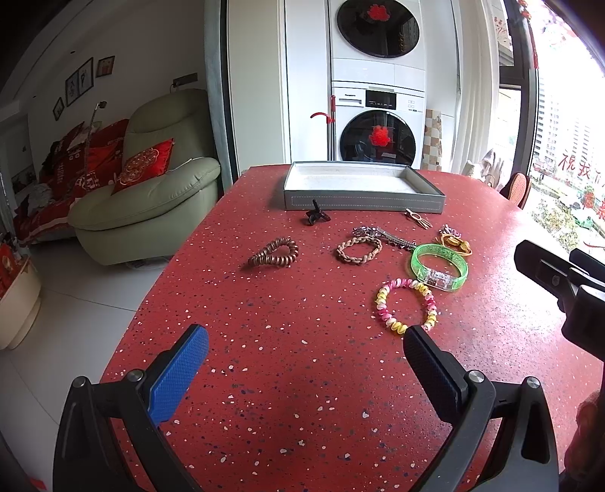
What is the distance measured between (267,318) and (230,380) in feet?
0.23

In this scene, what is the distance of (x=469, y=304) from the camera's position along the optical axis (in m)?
0.20

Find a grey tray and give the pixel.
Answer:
[363, 204]

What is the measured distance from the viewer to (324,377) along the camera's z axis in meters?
0.16

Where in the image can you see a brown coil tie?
(274, 256)

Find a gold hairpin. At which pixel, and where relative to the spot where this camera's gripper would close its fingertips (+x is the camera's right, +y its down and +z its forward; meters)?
[418, 218], offset (0.190, -0.102, 0.225)

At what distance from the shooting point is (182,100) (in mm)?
1188

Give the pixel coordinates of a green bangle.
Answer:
[439,263]

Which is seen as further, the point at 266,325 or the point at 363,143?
the point at 363,143

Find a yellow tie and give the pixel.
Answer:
(456,242)

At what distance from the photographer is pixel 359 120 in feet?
3.95

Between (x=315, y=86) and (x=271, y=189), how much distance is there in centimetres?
108.8

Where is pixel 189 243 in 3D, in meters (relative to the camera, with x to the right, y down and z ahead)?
(-0.175, -0.023, 0.322)

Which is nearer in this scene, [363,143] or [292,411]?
[292,411]

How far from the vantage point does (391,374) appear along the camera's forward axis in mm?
157

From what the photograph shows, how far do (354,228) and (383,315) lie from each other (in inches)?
6.46

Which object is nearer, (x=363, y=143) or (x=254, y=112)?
(x=254, y=112)

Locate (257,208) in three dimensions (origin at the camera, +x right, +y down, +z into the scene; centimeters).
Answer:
(-8.6, -9.2, 41.1)

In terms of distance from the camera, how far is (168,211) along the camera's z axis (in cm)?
92.5

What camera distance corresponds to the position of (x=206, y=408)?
0.453 ft

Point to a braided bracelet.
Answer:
(359,250)

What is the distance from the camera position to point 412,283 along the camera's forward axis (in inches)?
9.01

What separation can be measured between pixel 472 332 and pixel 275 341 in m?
0.19
